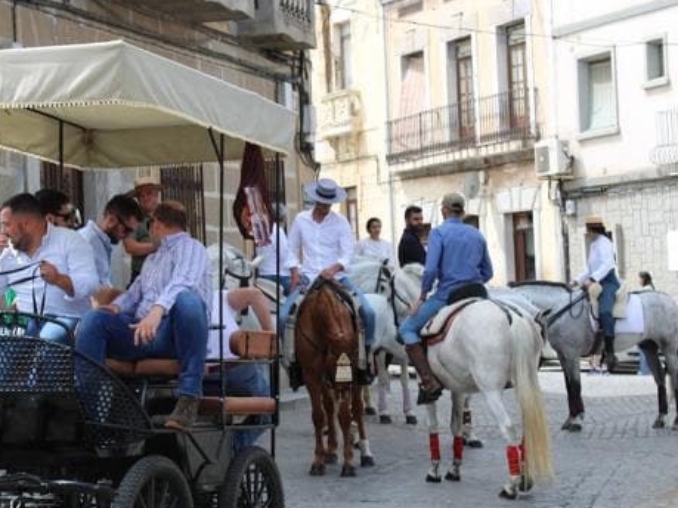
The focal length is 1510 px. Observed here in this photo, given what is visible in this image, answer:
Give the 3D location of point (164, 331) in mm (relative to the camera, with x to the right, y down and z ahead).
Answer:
(-871, 388, 7518)

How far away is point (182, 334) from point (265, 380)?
104cm

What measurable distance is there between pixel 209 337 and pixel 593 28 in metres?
25.7

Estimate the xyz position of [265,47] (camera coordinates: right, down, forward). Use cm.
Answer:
(-94, -264, 1927)

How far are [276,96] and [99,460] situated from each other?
12.7m

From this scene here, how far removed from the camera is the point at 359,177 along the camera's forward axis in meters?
39.3

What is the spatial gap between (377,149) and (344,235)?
994 inches

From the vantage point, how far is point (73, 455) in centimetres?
717

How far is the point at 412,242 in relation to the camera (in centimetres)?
1797

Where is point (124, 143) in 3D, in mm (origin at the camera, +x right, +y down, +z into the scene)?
(-1354, -696, 9503)

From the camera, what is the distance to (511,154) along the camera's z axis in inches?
1352

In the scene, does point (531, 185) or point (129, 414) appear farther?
point (531, 185)

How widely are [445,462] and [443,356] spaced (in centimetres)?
161

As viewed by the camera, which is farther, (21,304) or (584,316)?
(584,316)

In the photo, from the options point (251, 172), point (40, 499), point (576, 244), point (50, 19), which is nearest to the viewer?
point (40, 499)

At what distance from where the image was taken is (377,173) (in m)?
38.6

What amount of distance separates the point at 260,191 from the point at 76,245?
1264 millimetres

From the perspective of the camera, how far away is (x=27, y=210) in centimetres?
776

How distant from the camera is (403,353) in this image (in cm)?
1557

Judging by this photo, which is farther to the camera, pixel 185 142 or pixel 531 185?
pixel 531 185

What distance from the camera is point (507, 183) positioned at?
34717 mm

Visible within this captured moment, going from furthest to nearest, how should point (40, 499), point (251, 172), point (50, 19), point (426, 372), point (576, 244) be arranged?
point (576, 244)
point (50, 19)
point (426, 372)
point (251, 172)
point (40, 499)

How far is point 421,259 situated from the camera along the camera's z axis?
18.1m
